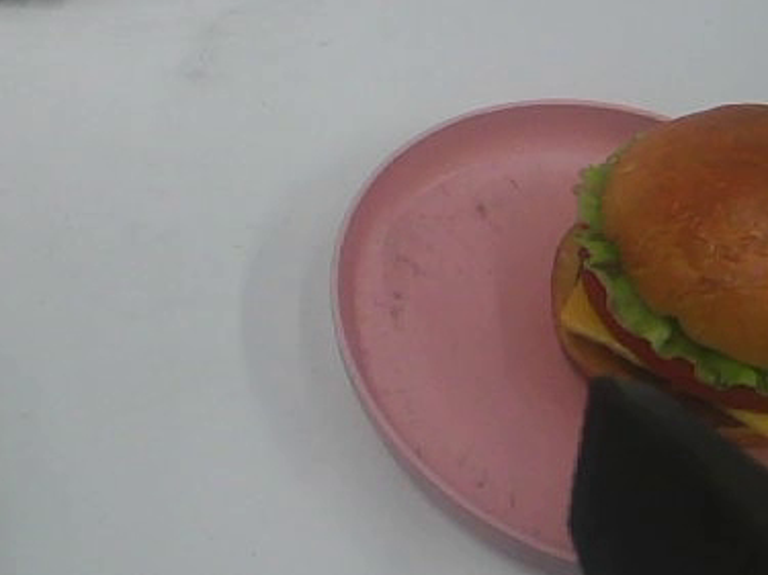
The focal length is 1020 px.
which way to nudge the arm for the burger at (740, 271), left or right Right.
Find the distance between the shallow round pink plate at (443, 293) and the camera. 16.0 in.
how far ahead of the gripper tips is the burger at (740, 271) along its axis 6.9 in.
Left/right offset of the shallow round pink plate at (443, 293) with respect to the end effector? Right 2.8 in.
